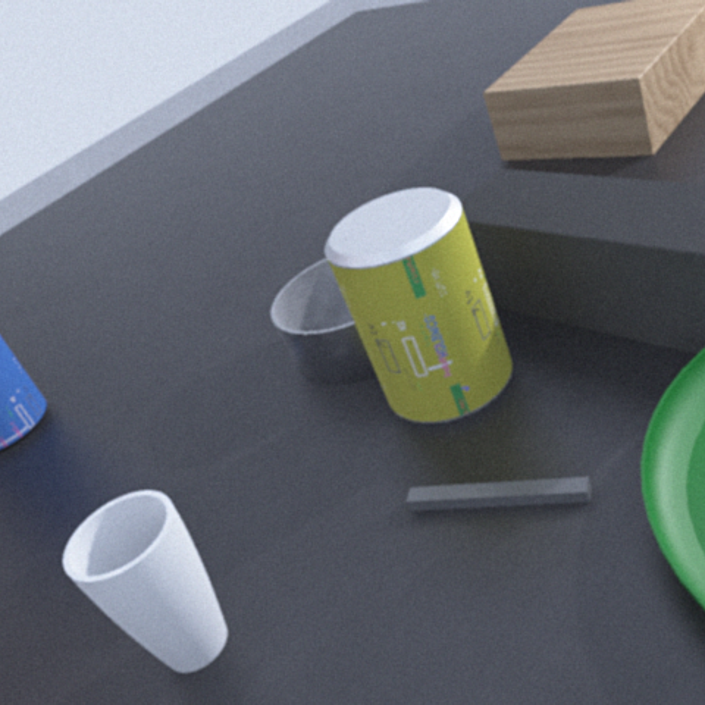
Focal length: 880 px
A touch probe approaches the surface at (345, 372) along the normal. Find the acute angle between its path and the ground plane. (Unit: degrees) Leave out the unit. 2
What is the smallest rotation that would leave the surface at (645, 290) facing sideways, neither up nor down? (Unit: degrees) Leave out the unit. 0
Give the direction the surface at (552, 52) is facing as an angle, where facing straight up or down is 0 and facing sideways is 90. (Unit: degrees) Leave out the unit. 0
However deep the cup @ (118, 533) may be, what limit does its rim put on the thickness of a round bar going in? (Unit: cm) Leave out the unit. 4.5
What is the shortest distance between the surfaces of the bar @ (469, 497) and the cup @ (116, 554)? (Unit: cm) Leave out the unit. 10.1
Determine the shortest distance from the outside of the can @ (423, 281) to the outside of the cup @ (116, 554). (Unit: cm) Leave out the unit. 13.6
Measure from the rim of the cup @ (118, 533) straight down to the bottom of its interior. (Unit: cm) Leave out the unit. 7.2
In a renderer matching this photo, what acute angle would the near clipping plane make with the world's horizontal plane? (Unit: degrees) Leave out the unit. 59
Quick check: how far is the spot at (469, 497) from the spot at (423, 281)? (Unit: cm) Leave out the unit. 10.6
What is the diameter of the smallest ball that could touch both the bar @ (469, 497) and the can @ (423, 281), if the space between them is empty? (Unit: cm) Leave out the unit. 5.1
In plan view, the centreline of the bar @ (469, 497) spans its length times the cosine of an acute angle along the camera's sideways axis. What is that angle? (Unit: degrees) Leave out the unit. 17
